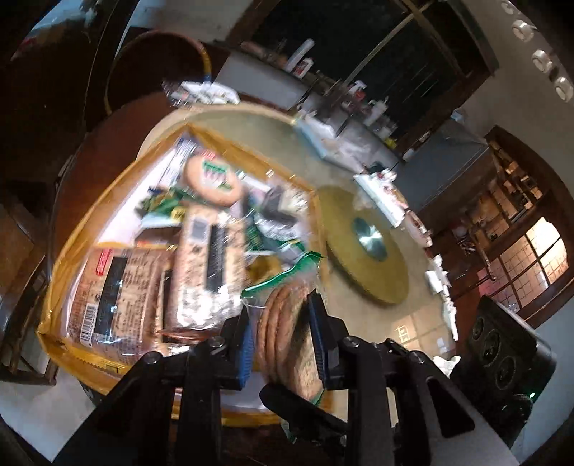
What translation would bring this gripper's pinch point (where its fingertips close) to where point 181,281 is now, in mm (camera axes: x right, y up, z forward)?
(-70, 8, 8)

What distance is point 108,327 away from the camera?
9.8cm

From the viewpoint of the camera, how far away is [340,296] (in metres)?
0.352

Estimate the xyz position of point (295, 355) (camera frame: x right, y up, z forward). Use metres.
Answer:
(0.006, -0.057, 0.102)

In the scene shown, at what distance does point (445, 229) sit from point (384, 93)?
4.693 feet

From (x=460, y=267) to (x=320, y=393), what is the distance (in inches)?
74.71

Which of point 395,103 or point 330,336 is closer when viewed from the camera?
point 330,336

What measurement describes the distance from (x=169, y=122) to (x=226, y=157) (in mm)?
193

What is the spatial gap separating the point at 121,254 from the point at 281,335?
0.415 feet

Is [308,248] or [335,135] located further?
[335,135]

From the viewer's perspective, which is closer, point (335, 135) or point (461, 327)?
point (335, 135)

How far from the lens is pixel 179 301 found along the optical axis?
13.2 centimetres

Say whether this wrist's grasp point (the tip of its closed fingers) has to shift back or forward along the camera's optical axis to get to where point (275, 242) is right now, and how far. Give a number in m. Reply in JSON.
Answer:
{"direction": "forward", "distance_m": 0.115}

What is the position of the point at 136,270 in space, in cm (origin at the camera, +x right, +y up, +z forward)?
(-10.0, -1.9, 12.6)

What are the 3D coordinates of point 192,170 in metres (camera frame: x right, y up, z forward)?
(-0.096, 0.076, 0.213)

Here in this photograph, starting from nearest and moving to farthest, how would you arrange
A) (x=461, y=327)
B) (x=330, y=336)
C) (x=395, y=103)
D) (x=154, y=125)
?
(x=330, y=336) → (x=154, y=125) → (x=461, y=327) → (x=395, y=103)

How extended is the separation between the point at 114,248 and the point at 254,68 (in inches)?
61.24

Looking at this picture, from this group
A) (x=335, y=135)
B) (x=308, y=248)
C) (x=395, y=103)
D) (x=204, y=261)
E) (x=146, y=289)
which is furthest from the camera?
(x=395, y=103)

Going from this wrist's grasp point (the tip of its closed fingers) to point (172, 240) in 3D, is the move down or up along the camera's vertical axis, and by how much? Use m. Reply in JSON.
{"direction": "up", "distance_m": 0.036}

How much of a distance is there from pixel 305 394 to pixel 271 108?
2.942 ft

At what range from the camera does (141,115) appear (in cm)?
32.6

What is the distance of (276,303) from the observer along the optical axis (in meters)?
0.110

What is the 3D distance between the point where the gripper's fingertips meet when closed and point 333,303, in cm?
22.6

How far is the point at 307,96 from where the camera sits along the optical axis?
4.308 feet

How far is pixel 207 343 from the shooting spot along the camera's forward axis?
7.9 cm

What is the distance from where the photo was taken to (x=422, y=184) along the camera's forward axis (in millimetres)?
1592

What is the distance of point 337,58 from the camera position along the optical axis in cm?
116.1
